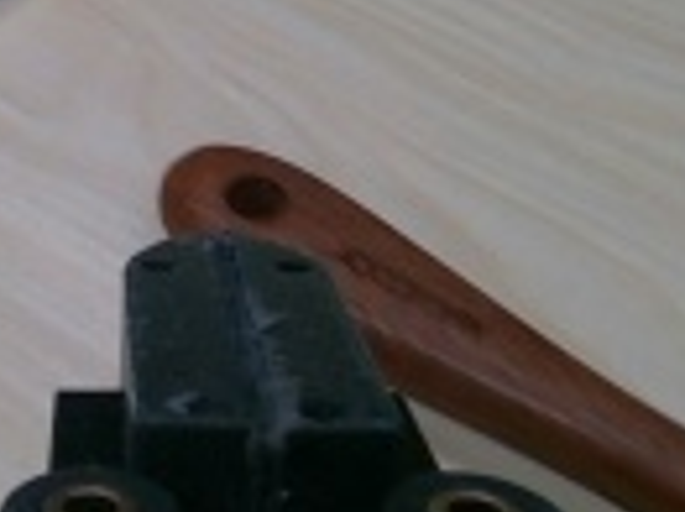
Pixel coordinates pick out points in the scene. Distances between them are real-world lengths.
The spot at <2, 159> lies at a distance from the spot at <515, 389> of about 10cm.
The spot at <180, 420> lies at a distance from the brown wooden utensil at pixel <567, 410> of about 10cm.
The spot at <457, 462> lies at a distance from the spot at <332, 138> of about 6cm.
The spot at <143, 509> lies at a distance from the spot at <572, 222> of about 14cm.
